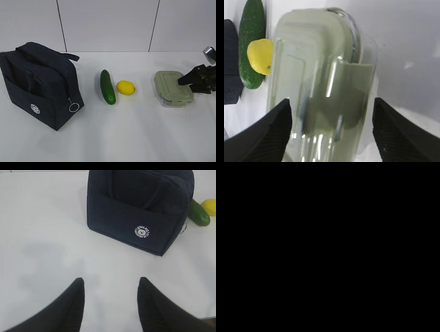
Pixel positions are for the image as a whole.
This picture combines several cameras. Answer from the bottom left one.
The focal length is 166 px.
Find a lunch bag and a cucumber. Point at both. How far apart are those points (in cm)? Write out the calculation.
Lunch bag: pixel (141, 207), depth ≈ 34.2 cm
Cucumber: pixel (199, 214), depth ≈ 48.3 cm
Difference across the image ≈ 19.4 cm
Depth difference = 48.3 − 34.2 = 14.1 cm
Total distance = √(difference across the image² + depth difference²) = √(19.4² + 14.1²) = 24.0 cm
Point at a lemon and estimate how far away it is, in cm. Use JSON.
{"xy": [209, 206], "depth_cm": 51.8}
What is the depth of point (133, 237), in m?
0.404
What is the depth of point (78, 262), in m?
0.397
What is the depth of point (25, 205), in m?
0.504
